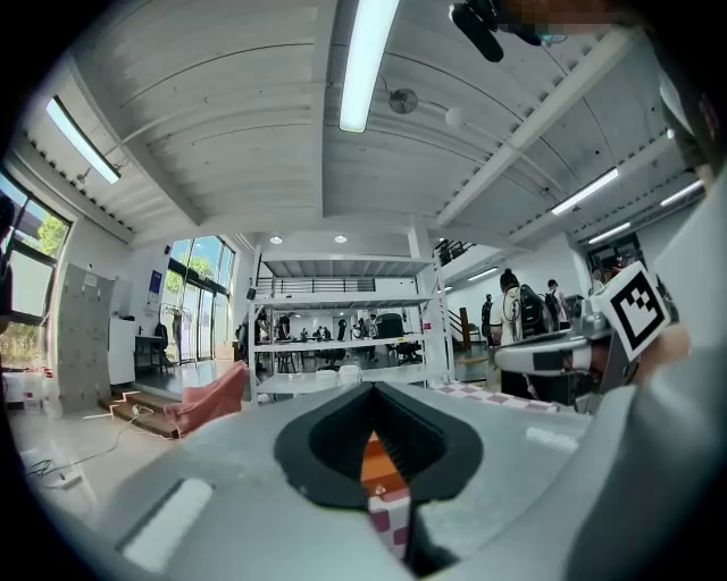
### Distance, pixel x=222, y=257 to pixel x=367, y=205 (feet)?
approximately 17.4 feet

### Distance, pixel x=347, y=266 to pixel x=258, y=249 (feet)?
approximately 2.8 feet

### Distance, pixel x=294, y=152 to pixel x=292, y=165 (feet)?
approximately 0.5 feet

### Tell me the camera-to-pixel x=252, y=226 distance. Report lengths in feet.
approximately 6.1 feet

